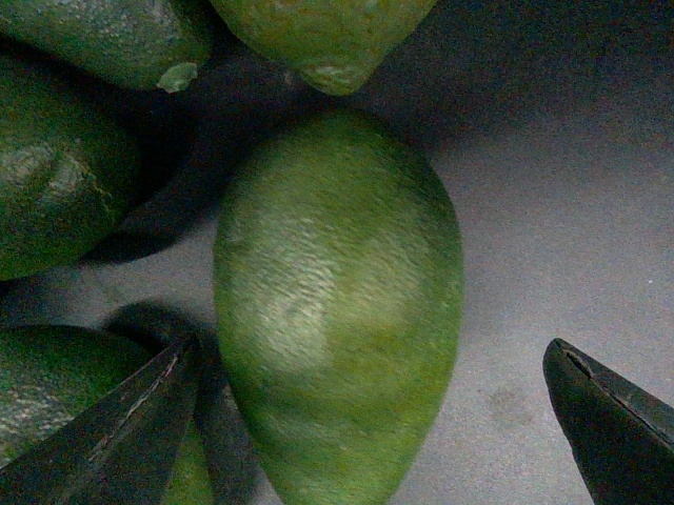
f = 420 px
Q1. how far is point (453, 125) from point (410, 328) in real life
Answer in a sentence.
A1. The direct distance between point (410, 328) and point (453, 125) works out to 2.7 inches.

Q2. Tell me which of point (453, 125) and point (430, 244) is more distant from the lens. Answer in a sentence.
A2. Of point (453, 125) and point (430, 244), the more distant from the viewpoint is point (453, 125).

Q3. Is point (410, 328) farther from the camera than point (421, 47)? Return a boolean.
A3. False

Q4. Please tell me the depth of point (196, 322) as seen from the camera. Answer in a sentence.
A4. Point (196, 322) lies at roughly 5.0 inches from the camera.

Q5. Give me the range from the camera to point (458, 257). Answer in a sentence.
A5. The z-distance from the camera to point (458, 257) is 3.6 inches.

